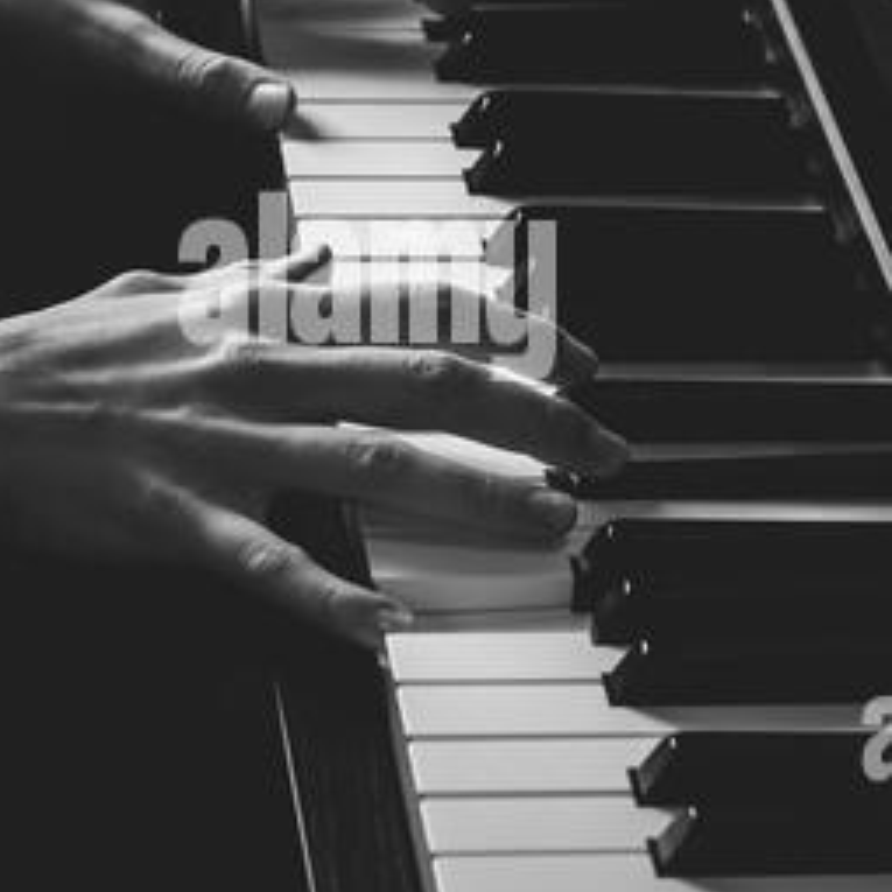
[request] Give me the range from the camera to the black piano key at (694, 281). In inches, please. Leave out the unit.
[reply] 45.5
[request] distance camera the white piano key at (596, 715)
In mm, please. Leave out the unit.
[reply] 1022
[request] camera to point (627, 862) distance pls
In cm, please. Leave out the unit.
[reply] 98.2
